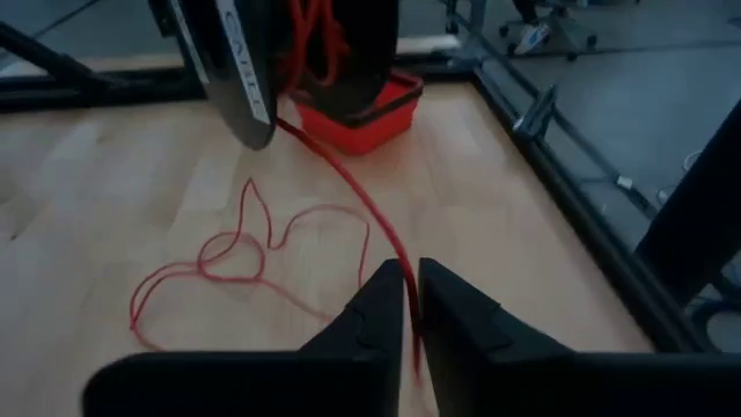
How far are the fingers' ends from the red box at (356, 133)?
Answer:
283 millimeters
